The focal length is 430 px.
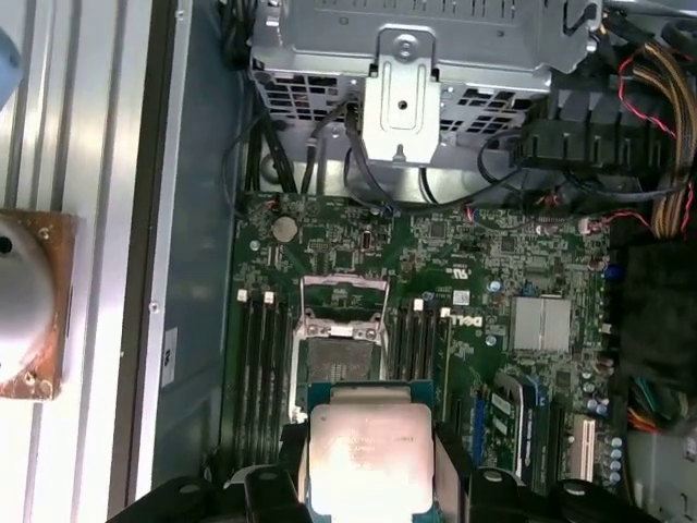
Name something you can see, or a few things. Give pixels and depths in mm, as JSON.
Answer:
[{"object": "motherboard", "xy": [490, 283], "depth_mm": 348}, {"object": "empty socket", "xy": [339, 350], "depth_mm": 343}]

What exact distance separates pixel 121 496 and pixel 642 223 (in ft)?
1.214

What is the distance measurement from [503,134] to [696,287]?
0.168 meters

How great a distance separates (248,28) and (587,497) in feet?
0.943

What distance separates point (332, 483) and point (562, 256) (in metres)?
0.284

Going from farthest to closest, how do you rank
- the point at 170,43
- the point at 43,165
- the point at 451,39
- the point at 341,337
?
the point at 43,165
the point at 341,337
the point at 451,39
the point at 170,43

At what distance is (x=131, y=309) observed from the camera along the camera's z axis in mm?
196

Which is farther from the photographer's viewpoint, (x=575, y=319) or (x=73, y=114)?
(x=73, y=114)

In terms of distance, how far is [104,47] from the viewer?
0.376 metres

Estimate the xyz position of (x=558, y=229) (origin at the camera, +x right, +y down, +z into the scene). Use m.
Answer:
(0.173, -0.030, 0.351)

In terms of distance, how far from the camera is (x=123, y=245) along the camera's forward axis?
0.369m

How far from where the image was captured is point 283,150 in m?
0.358

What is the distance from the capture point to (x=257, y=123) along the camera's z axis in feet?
1.191

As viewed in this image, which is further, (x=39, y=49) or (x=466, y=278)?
(x=39, y=49)

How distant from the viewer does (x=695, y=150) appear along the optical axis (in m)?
0.268

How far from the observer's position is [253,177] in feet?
1.190

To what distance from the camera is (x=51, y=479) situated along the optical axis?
362mm

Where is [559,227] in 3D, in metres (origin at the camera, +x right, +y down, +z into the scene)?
(0.173, -0.032, 0.350)
